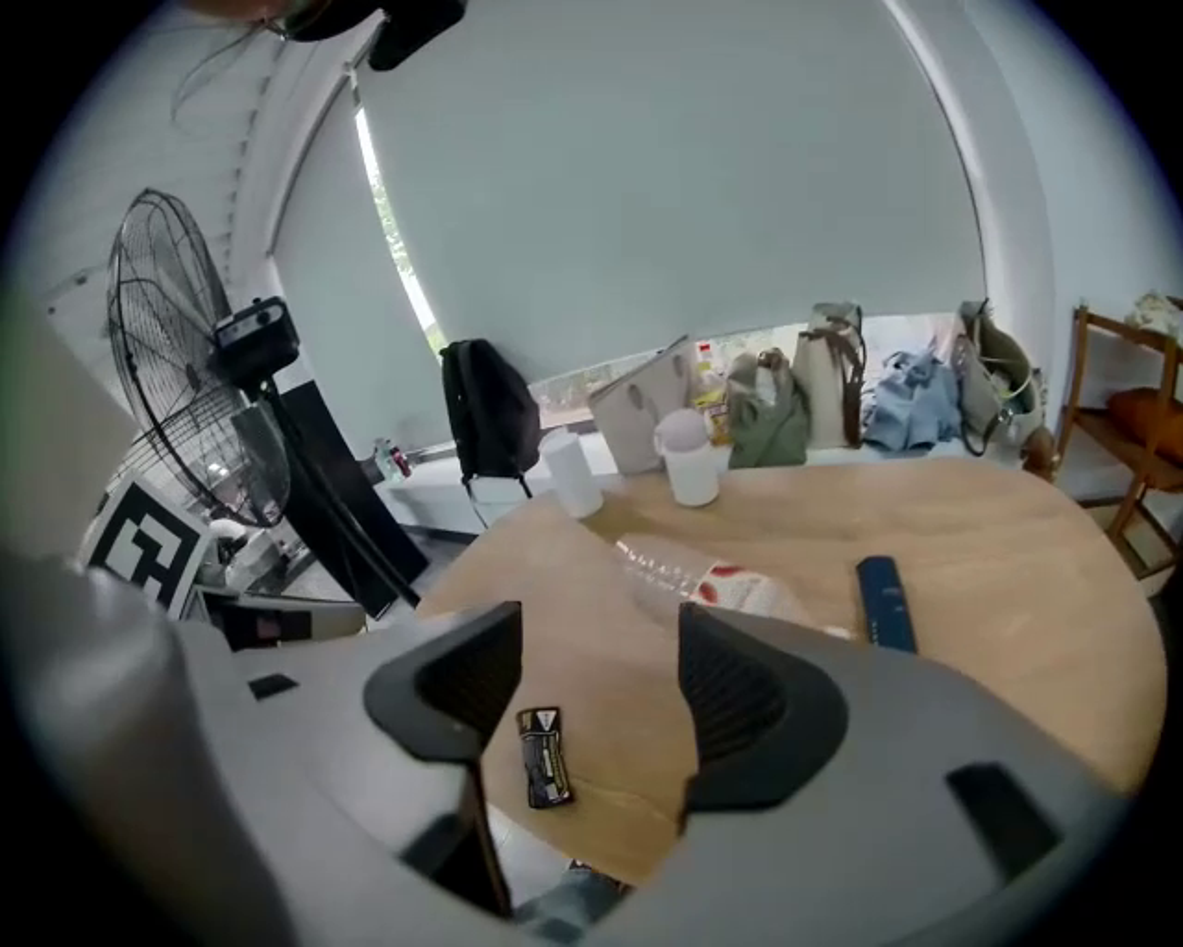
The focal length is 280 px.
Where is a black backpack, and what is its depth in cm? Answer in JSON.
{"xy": [494, 418], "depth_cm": 79.1}
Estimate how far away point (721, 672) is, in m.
0.062
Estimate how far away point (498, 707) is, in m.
0.071
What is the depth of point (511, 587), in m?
0.361
